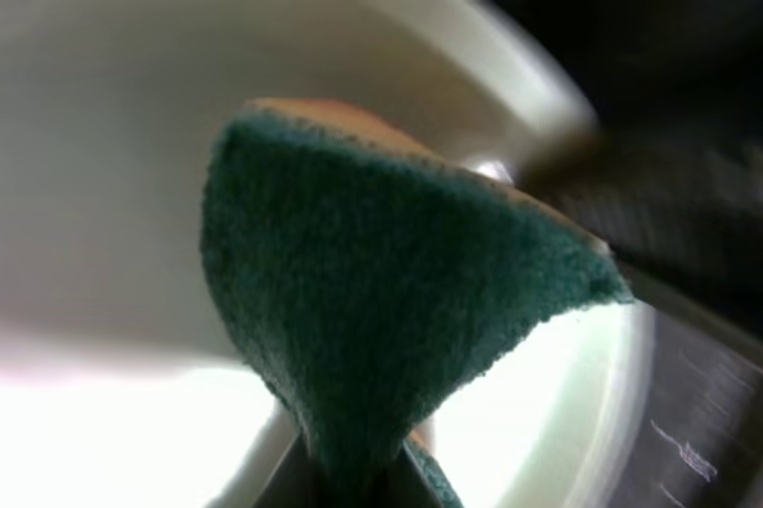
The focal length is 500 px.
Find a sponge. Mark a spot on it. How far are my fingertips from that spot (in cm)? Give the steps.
Where the fingertips would meet: at (340, 450), depth ≈ 9.5 cm
Sponge: at (392, 266), depth ≈ 6.6 cm
Forward = object depth − fingertip depth = 6.6 − 9.5 = -2.9 cm
Right of the fingertips ≈ 0.7 cm
Down from the fingertips ≈ -3.5 cm
Distance = √(forward² + right² + down²) = √((-2.9)² + 0.7² + (-3.5)²) = 4.6 cm
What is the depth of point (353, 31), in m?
0.087
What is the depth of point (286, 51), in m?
0.086
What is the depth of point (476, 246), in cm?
6.5
